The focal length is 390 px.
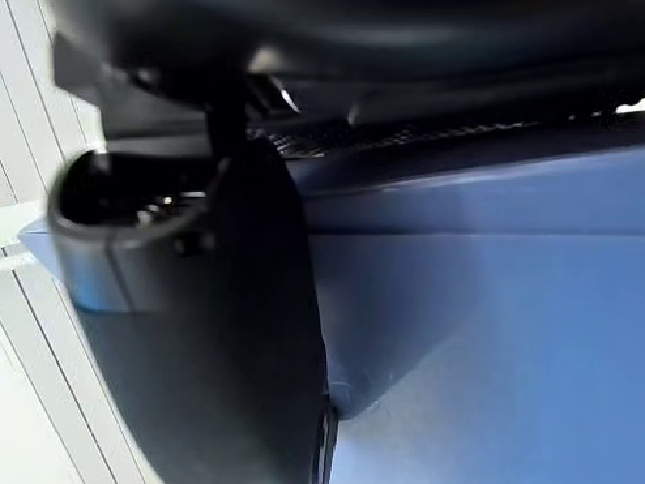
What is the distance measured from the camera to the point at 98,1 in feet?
0.150

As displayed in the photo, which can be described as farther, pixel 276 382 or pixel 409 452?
pixel 409 452

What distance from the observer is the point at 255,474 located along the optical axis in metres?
0.067

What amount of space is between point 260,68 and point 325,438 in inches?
2.92

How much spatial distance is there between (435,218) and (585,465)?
0.051 m

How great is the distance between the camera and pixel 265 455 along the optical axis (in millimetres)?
67

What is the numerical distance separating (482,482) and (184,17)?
9.8cm

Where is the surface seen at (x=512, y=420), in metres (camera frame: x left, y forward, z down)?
(-0.034, 0.067, 0.032)

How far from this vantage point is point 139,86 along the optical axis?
0.170 feet

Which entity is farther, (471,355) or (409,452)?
(409,452)

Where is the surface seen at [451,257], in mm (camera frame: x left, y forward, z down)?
(-20, 60, 2)

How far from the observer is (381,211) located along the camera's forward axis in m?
0.064

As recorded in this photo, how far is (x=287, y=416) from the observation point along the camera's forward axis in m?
0.068

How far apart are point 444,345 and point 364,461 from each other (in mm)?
55

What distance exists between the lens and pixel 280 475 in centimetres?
7.0

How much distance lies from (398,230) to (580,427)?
4.4 centimetres

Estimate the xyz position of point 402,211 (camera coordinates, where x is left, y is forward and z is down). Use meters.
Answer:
(-0.013, 0.062, -0.005)

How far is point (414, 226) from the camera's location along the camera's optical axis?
0.203ft

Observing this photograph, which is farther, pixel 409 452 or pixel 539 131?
pixel 409 452

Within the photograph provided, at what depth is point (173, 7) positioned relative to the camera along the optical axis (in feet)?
0.150

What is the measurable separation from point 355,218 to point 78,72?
42 mm
